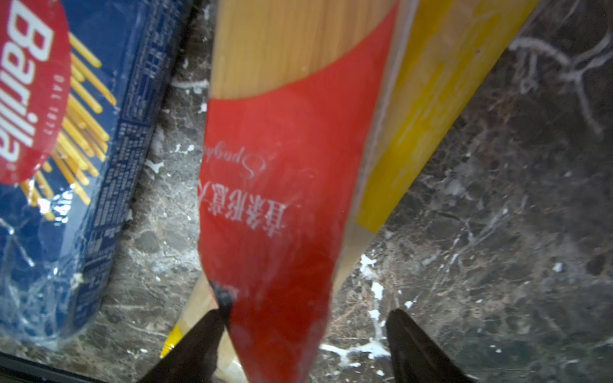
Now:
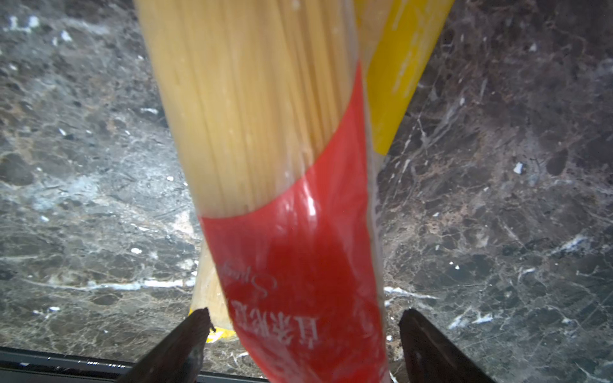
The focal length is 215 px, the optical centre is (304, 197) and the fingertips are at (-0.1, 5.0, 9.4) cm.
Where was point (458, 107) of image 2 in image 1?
[501, 215]
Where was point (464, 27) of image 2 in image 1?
[507, 158]
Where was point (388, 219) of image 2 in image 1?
[435, 302]
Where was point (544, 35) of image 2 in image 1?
[577, 166]
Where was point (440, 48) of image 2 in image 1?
[487, 172]
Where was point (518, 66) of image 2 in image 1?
[555, 187]
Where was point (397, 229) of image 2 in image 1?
[442, 310]
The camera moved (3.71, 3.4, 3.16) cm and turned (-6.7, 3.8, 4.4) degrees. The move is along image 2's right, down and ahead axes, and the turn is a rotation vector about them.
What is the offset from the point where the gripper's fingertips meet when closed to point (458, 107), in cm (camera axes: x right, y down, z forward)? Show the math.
Same point in image 1: (501, 215)
Lens distortion: small, but non-square pixels can throw off triangulation
Depth by eye: about 12.9 cm
Right of the camera: about 9.3 cm
Down from the camera: about -5.1 cm
Offset = (right, down, depth) - fingertips = (9.3, -5.1, 12.9) - (-0.1, 5.0, 9.4) = (9.4, -10.1, 3.5) cm
Between the fingers? no
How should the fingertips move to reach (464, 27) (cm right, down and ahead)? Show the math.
Same point in image 1: (507, 158)
Lens distortion: small, but non-square pixels can throw off triangulation
Depth by eye: about 11.4 cm
Right of the camera: about 8.5 cm
Down from the camera: about -8.5 cm
Offset = (right, down, depth) - fingertips = (8.5, -8.5, 11.4) - (-0.1, 5.0, 9.4) = (8.6, -13.5, 2.0) cm
Between the fingers? no
